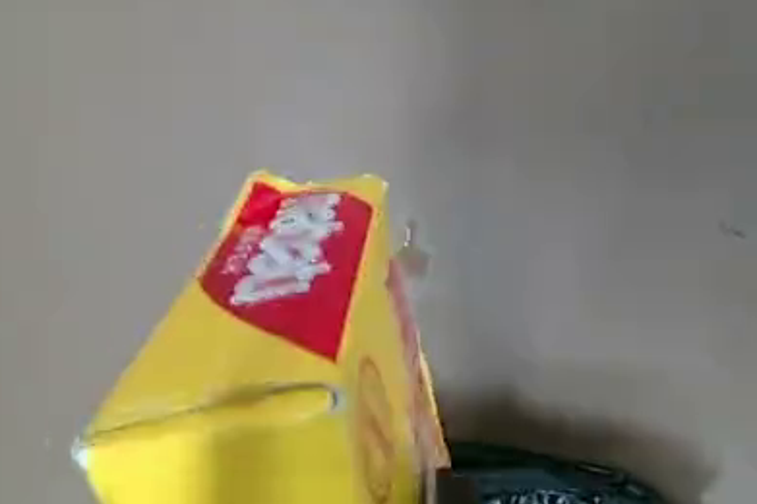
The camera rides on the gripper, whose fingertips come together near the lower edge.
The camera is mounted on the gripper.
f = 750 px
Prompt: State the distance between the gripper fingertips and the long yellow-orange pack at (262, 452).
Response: About 62 mm.

